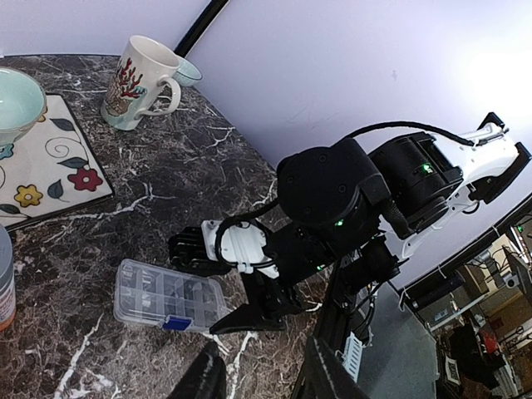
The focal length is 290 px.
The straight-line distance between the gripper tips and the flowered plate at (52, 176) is 32.1 cm.
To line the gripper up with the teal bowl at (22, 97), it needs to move 29.3 cm left.
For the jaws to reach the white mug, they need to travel 16.0 cm left, 12.0 cm up and 33.3 cm forward.
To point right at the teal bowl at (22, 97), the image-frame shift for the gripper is up.
